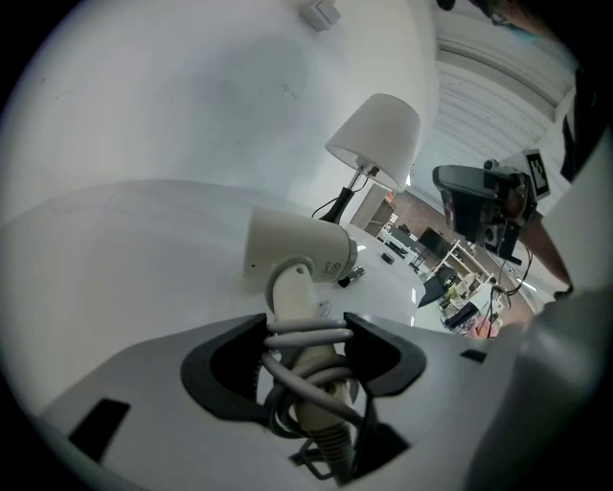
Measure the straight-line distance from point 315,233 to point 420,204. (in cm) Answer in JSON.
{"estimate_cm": 540.0}
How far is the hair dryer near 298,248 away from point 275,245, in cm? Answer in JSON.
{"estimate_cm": 2.0}
